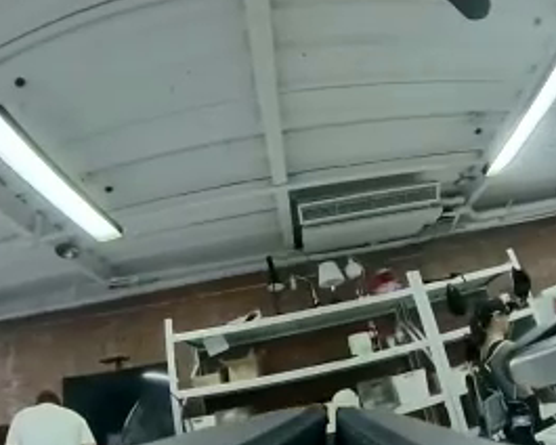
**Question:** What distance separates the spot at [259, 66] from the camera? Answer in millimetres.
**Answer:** Looks like 1438 mm.

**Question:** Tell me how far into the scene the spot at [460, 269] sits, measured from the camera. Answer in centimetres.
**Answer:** 283.4 cm from the camera.

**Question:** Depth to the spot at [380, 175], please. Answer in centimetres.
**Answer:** Depth: 236.3 cm.

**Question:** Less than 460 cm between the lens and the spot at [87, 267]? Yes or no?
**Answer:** yes

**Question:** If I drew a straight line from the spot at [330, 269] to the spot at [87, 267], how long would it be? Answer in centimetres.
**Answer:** Approximately 220.7 cm.

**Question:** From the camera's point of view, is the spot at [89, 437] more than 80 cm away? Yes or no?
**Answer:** yes

